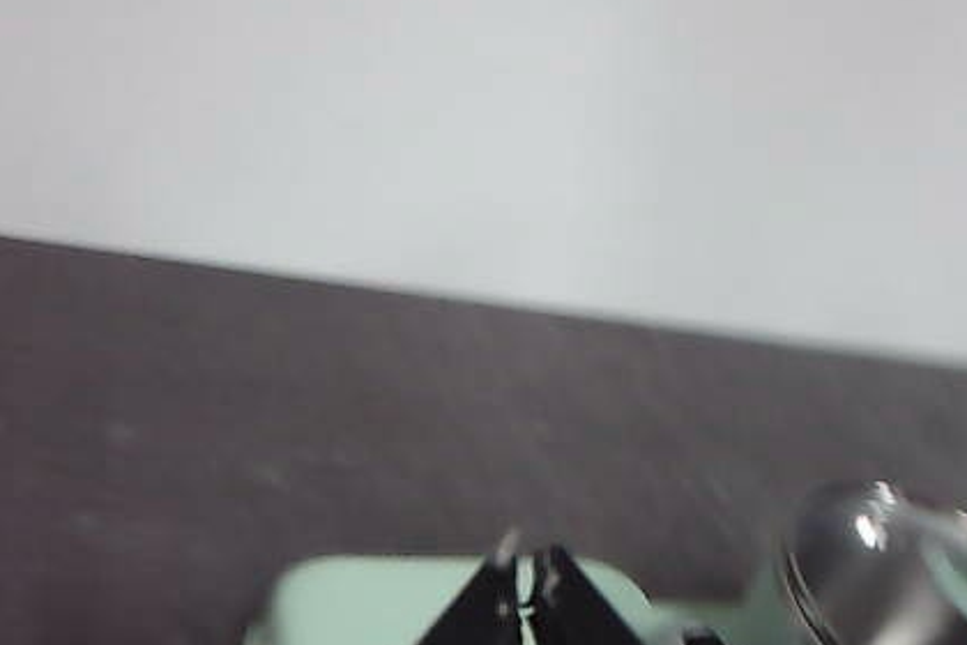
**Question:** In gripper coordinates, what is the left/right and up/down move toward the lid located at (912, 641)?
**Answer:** right by 16.5 centimetres, then down by 21.1 centimetres

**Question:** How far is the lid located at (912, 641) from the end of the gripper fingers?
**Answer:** approx. 37.5 centimetres

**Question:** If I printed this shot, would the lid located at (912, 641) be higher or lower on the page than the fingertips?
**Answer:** lower

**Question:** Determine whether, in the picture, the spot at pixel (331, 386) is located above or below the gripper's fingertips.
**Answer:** above

